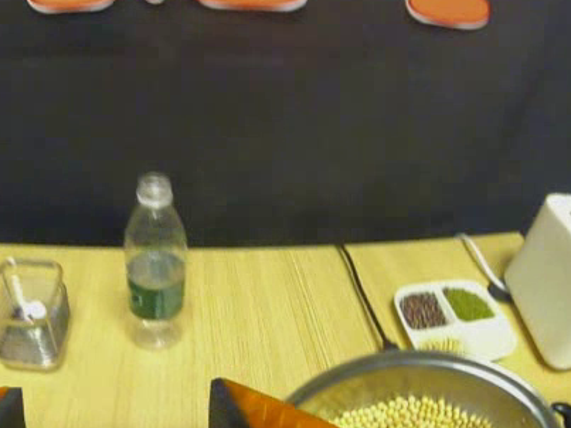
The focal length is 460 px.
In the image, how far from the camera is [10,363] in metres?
0.395

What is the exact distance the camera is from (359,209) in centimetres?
76.3

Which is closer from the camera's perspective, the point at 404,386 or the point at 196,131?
the point at 404,386

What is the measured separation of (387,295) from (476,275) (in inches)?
7.11

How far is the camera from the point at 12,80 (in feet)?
1.560

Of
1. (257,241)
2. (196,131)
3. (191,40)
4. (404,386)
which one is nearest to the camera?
(404,386)

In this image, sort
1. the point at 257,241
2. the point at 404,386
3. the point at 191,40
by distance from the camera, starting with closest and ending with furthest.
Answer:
the point at 404,386 → the point at 191,40 → the point at 257,241

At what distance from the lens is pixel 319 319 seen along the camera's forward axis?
1.852 ft

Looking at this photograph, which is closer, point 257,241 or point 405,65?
point 405,65

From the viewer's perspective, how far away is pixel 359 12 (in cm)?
52.5

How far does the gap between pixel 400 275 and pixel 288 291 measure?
0.595 ft

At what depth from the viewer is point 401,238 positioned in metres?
0.829

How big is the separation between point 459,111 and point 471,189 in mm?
192

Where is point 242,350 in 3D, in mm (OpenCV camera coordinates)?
(-39, 176, 500)

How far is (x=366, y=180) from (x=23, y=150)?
0.537m

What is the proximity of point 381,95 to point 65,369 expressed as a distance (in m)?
0.579

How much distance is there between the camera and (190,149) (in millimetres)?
628

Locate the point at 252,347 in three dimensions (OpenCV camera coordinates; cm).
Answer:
(-2.9, 17.4, 50.7)

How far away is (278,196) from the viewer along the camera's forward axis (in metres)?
0.712

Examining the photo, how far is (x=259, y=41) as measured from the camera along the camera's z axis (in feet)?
1.730

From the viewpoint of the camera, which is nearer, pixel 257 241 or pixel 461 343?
pixel 461 343

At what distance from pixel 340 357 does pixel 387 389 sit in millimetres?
121

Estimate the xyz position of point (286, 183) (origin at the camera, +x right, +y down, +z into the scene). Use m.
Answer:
(0.003, -0.052, 0.703)
